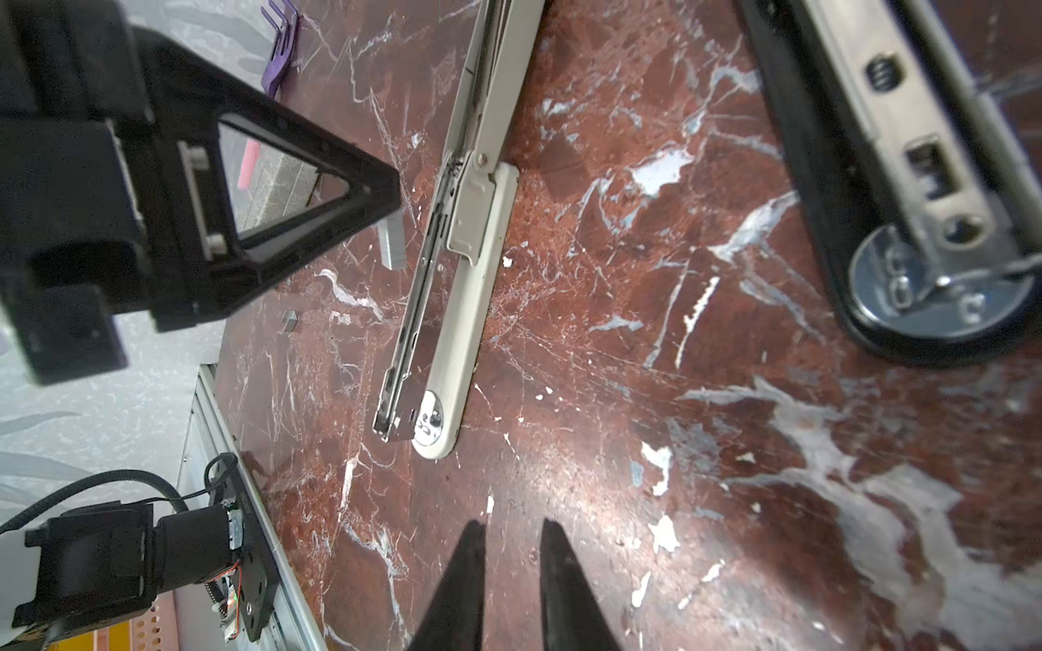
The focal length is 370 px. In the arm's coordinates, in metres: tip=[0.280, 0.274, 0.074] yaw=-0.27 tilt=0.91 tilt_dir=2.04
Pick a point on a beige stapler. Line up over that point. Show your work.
Beige stapler: pixel (479, 254)
Spot straight below the gripper: (612, 486)
Gap right in the picture: about -0.062 m
Gap up in the picture: about 0.100 m
Picture right, in the arm's axes = (cos(yaw), sin(yaw)) = (cos(-0.27), sin(-0.27)) = (0.964, -0.267)
Picture up, in the arm's axes = (-sin(yaw), cos(yaw)) = (0.267, 0.964)
Move = gap right * picture right + gap up * picture up = -0.062 * (0.964, -0.267) + 0.100 * (0.267, 0.964) = (-0.033, 0.113) m
New position = tip + move = (0.280, 0.274) + (-0.033, 0.113) = (0.247, 0.387) m
Length of the move = sqrt((-0.033)^2 + 0.113^2) = 0.118 m
Lined up to begin with (within 0.02 m)? 0.118 >= 0.02, so no
